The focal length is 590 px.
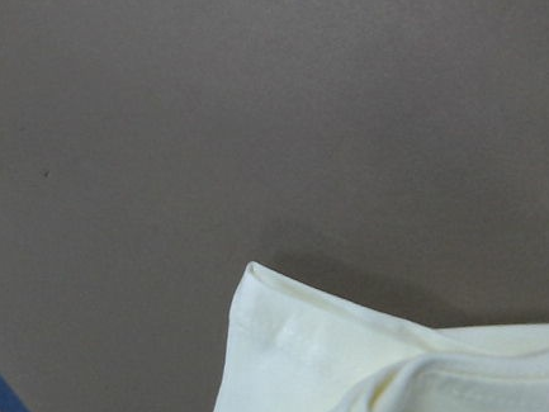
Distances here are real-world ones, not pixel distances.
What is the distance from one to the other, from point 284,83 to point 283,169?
0.03 metres

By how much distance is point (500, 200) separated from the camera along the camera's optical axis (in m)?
0.18

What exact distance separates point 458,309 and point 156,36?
142mm

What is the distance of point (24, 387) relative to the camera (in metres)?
0.23

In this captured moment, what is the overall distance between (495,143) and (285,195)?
0.07 meters

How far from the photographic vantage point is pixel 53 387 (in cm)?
22.4

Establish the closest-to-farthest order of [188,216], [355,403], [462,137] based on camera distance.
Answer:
[355,403]
[462,137]
[188,216]

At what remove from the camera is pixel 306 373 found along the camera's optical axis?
190 millimetres

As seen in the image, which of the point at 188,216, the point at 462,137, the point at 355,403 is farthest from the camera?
the point at 188,216

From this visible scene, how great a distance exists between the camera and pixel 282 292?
19.3 centimetres

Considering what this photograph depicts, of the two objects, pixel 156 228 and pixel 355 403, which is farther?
pixel 156 228

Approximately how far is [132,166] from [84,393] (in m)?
0.09

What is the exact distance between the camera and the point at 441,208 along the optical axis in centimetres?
18.7

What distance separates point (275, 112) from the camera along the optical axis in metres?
0.20

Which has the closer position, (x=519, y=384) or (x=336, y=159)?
(x=519, y=384)

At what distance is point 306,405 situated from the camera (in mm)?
190

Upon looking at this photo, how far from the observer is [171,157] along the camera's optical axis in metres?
0.21

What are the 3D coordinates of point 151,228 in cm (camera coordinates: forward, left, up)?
(21.4, 4.5, -0.8)

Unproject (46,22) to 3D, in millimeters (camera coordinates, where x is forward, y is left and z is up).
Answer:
(227, 90, 73)

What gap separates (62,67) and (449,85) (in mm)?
145

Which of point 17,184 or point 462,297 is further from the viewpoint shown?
point 17,184

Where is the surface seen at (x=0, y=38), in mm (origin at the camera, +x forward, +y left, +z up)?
(233, 111, 68)

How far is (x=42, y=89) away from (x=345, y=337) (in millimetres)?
149
